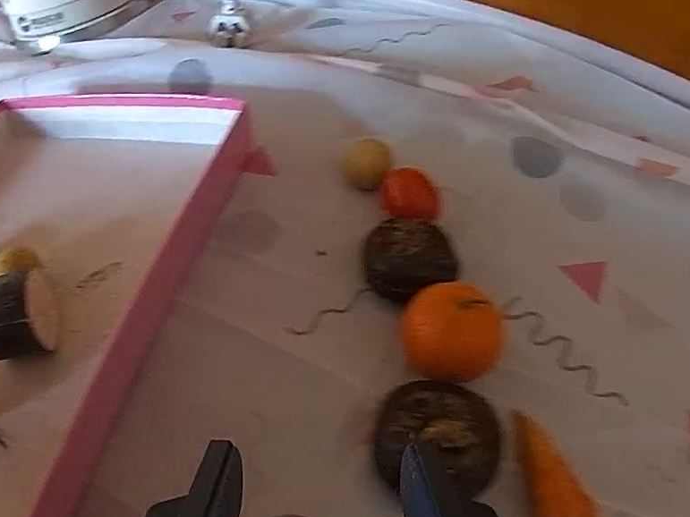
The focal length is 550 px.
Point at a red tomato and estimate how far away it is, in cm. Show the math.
Pixel: (409, 195)
Endpoints: (380, 190), (438, 195)
Span in the image = sqrt((438 - 380)^2 + (195 - 190)^2) = 58 px
Physical span ≈ 2.7 cm
Distance = focal length * physical span / span in the image = 550 * 2.7 / 58 = 25.6 cm
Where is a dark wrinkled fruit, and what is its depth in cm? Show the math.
Pixel: (409, 255)
Endpoints: (364, 277), (446, 237)
Span in the image = sqrt((446 - 364)^2 + (277 - 237)^2) = 91 px
Physical span ≈ 4.0 cm
Distance = focal length * physical span / span in the image = 550 * 4.0 / 91 = 24.2 cm
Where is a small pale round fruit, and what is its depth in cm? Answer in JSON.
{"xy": [369, 158], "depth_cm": 26.9}
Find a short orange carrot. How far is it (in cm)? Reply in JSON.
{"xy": [563, 510], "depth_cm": 16.3}
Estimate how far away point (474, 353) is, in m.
0.19
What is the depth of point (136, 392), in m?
0.21
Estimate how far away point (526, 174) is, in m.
0.28
